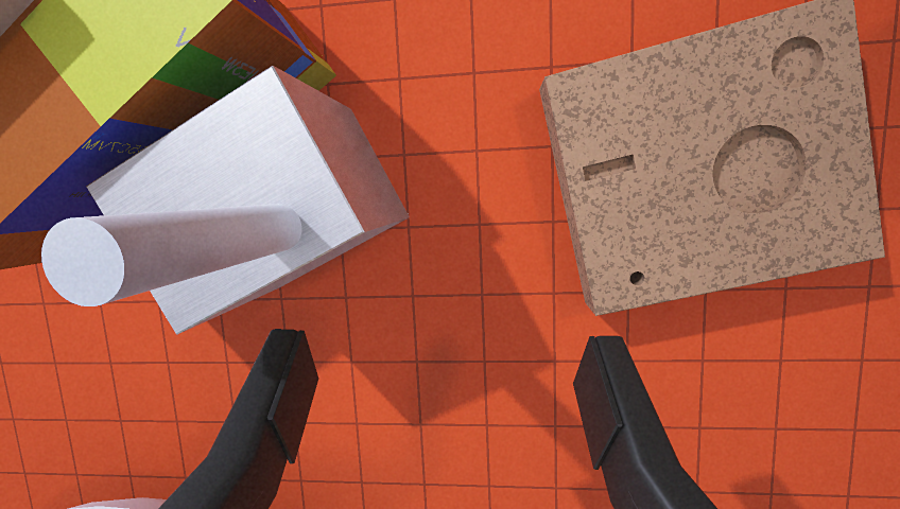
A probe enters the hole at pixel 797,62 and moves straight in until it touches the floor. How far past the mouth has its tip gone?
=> around 3 mm
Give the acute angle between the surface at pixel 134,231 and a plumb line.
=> around 0°
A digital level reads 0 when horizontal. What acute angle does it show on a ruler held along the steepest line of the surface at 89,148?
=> around 90°
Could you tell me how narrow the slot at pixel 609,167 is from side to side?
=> around 6 mm
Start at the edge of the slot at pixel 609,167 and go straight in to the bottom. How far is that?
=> around 4 mm
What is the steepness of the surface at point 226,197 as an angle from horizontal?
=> around 0°
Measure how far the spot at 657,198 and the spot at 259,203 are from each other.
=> around 142 mm
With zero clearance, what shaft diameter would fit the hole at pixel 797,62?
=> around 17 mm
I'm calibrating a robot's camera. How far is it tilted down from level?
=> around 79°
